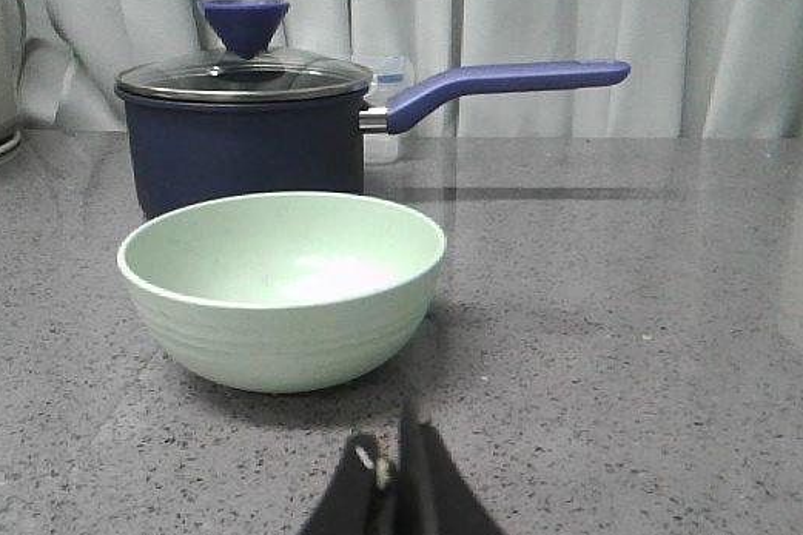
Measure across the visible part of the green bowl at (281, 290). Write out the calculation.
True size: about 11.4 cm
Opposite edges: (130, 292), (433, 292)
Apparent size = 433 - 130 = 303 px
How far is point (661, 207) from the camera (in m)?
0.537
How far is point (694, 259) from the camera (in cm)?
44.5
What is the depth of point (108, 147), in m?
0.708
